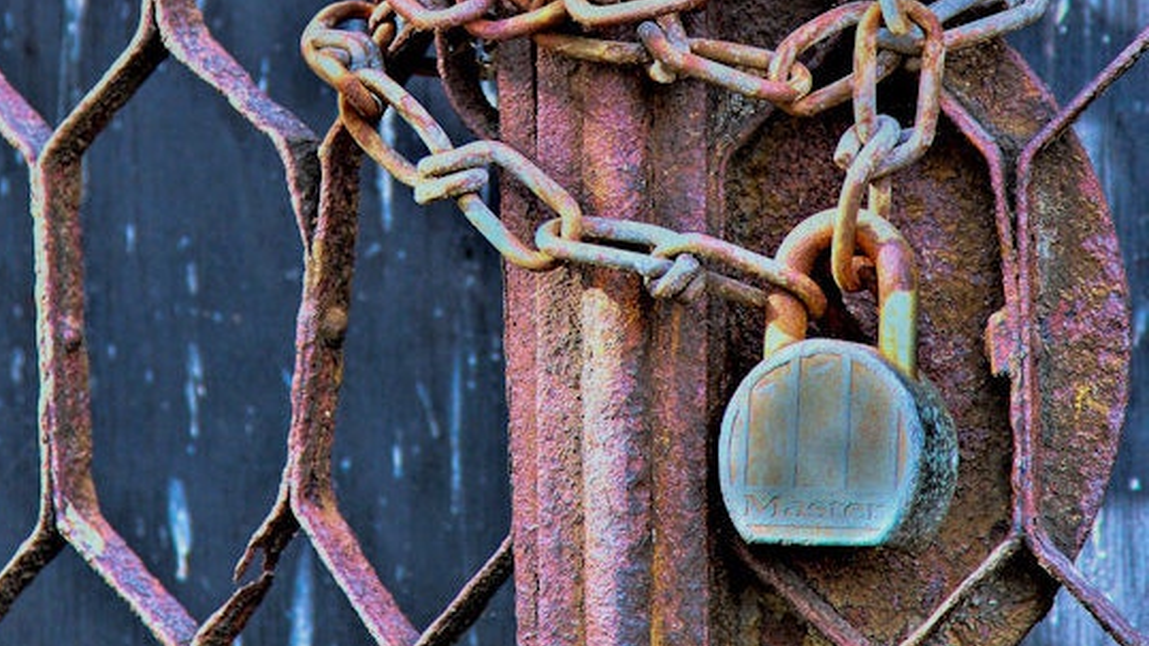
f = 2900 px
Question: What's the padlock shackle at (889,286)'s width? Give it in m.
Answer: Around 0.044 metres.

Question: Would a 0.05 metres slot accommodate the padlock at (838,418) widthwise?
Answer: No.

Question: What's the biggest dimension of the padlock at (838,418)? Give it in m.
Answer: Around 0.097 metres.

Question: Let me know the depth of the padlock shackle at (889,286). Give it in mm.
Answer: Around 848 millimetres.

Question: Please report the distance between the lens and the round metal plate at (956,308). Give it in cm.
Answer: Around 89.3 centimetres.

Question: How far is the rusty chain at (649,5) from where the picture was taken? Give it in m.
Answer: Around 0.832 metres.

